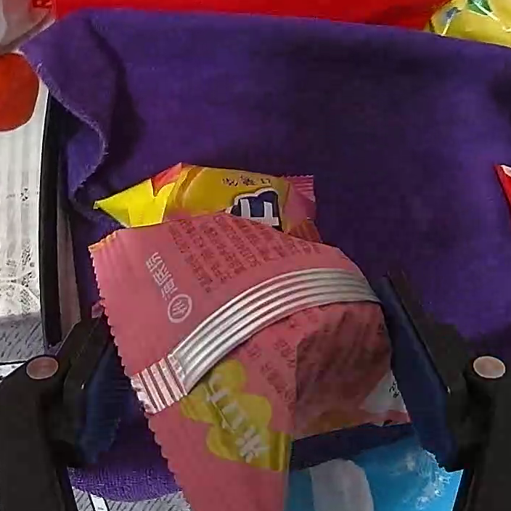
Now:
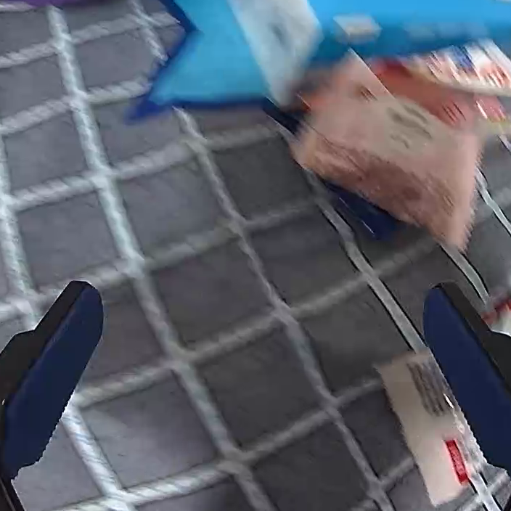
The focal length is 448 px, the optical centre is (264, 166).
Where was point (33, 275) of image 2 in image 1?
out of view
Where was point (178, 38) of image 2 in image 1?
out of view
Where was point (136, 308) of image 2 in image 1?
out of view
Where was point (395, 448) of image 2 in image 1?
out of view
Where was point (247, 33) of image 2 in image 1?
out of view
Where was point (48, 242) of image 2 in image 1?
out of view
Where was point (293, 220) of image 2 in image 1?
out of view
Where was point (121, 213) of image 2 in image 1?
out of view
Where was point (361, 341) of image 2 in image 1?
out of view
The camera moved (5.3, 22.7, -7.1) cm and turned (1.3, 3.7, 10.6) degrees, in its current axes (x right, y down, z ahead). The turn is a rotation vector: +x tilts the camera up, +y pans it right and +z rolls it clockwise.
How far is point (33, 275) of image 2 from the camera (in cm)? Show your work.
Same point in image 1: out of view, so can't triangulate
Estimated depth ~ 14.3 cm
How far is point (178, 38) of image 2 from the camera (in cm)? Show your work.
Same point in image 1: out of view, so can't triangulate
Estimated depth ~ 21.4 cm
